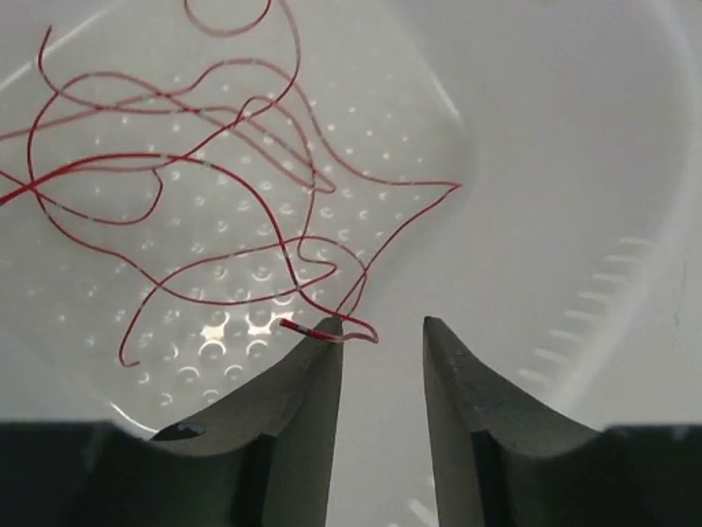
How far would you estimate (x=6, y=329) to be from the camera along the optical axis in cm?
27.2

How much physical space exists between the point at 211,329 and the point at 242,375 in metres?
0.033

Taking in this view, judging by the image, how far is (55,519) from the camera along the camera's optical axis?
3.1 cm

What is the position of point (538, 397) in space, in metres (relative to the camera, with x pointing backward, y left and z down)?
(-0.220, -0.076, 0.056)

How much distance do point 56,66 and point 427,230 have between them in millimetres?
228

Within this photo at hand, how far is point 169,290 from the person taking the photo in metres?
0.299

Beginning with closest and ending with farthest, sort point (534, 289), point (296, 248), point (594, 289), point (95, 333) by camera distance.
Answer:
1. point (594, 289)
2. point (534, 289)
3. point (95, 333)
4. point (296, 248)

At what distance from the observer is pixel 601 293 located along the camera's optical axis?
238mm

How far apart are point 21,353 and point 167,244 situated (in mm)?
88

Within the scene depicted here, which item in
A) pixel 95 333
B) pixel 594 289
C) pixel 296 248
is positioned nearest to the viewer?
pixel 594 289

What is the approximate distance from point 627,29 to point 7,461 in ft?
0.984

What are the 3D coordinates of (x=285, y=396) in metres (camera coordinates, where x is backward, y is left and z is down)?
(-0.091, 0.012, 0.022)

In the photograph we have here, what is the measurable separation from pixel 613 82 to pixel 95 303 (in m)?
0.292

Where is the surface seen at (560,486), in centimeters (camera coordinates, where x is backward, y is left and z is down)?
(-4.0, -1.5, 1.7)

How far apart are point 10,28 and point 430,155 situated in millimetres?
236

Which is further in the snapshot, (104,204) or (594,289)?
(104,204)

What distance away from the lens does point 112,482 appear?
0.035 meters

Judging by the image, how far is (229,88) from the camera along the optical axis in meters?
0.312

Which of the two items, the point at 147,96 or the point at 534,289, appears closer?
the point at 534,289

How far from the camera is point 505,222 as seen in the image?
1.090ft

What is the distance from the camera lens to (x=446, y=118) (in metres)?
0.366

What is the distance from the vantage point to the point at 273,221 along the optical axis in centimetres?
32.3

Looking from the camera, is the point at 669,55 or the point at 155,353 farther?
the point at 155,353
